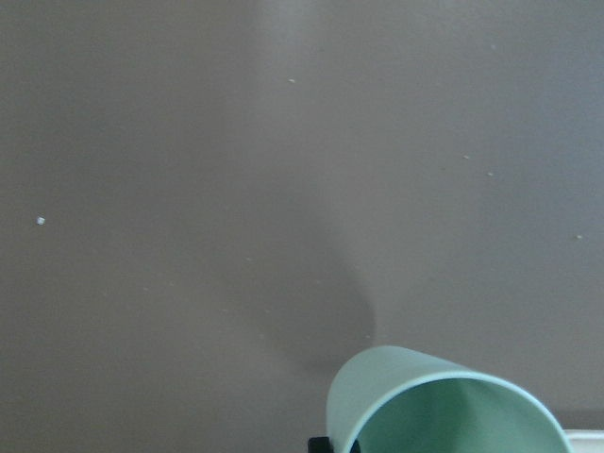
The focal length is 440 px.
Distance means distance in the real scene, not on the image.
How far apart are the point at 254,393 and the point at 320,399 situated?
0.121 ft

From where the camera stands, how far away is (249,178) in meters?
0.238

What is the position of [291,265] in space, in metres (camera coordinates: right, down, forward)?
(-0.006, 0.020, 0.241)

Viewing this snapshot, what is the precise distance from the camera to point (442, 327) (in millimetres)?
251

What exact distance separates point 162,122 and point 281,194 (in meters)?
0.074

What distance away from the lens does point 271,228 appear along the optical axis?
24.0 cm

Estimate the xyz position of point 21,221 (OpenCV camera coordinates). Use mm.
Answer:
(-147, -4, 228)

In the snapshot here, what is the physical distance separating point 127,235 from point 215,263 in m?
0.048

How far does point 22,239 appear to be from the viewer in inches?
8.99

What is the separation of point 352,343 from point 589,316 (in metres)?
0.143

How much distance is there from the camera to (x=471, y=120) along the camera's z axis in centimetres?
24.9

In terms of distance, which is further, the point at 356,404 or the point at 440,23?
the point at 440,23

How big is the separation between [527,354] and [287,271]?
14.9 centimetres

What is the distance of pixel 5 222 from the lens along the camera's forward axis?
22.7 cm

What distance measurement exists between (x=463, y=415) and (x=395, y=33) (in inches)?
7.98

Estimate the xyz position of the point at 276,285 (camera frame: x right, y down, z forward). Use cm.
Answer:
(-1.4, 3.1, 24.1)

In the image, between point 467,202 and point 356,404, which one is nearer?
point 356,404

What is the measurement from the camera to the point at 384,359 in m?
0.218

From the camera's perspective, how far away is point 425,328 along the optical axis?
25.0 centimetres

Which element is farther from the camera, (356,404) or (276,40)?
(276,40)

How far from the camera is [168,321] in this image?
23.6 cm
